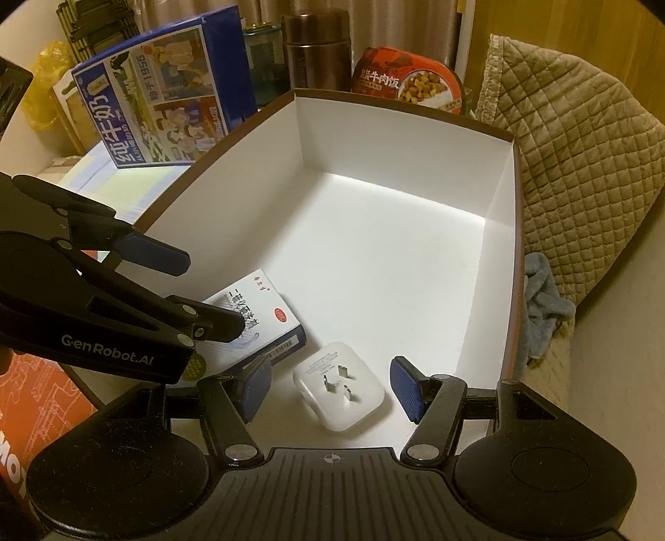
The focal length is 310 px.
Which half of the photo would you search to find the cardboard box @ (167,93), left or right?
=> Left
Which side of centre, right or left, is the only one the cardboard box @ (167,93) is present in?
=> Left
